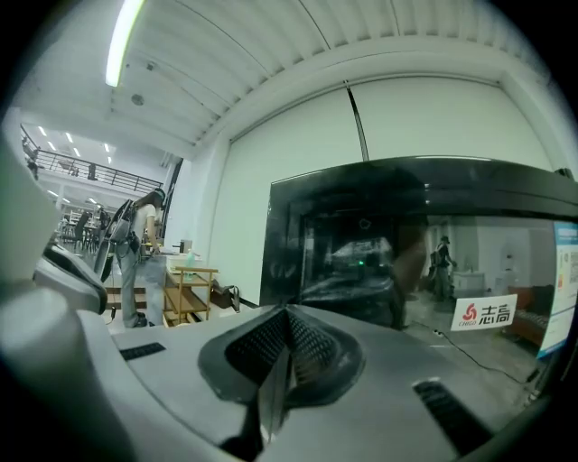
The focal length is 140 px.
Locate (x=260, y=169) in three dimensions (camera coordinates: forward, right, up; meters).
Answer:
(1.246, -0.273, 0.645)

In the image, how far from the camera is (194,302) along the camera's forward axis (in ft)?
3.21

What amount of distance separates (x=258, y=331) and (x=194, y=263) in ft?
4.24

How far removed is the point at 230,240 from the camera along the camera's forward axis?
1.32 m

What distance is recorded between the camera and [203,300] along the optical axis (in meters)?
1.06

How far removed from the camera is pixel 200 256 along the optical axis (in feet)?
3.73

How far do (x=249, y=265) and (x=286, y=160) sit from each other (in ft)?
3.15

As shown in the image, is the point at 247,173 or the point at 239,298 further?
the point at 247,173

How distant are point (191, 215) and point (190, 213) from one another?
0.06 metres

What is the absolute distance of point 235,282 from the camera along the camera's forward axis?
47.21 inches

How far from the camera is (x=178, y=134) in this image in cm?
169.2

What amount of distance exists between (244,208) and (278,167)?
0.51m

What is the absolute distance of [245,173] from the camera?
1377mm

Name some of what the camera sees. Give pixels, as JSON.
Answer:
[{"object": "white sticker", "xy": [484, 314]}]

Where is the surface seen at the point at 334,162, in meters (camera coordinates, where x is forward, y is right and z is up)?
(0.853, 0.319, 0.499)

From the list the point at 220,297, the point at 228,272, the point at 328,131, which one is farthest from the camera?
the point at 228,272

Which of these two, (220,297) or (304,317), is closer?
(304,317)

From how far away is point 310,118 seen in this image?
40.19 inches
